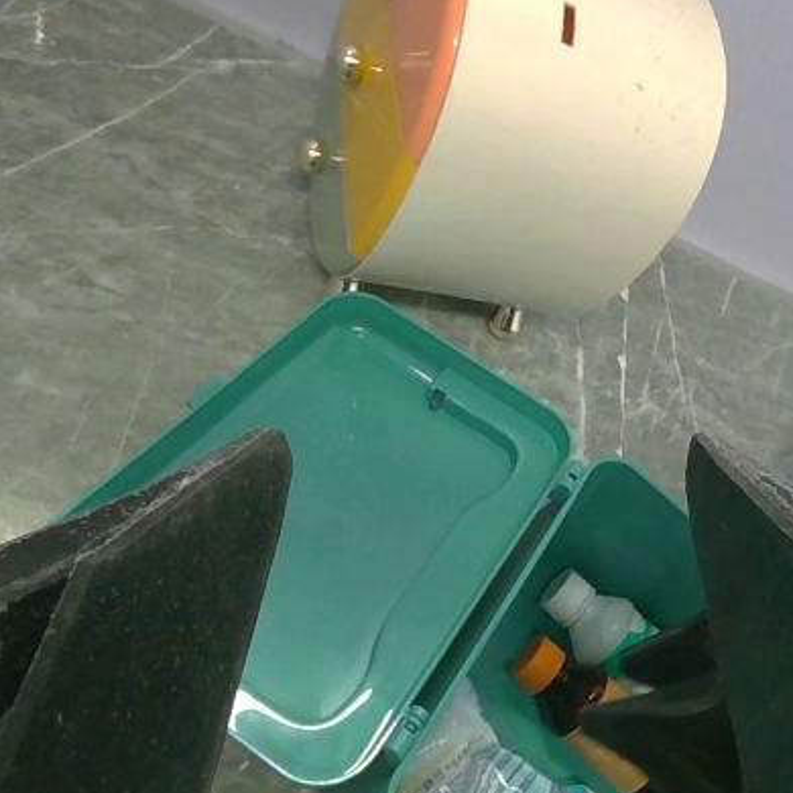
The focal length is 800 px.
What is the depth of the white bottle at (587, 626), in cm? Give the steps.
True size ≈ 3.8 cm
Edge pixels: (571, 648), (611, 597)
Size in the image = √((611 − 571)² + (648 − 597)²) = 65 px
Depth = focal length × true size / size in the image = 800 × 3.8 / 65 = 46.8 cm
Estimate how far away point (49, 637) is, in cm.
7.6
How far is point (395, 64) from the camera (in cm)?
41.6
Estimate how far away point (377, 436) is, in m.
0.409
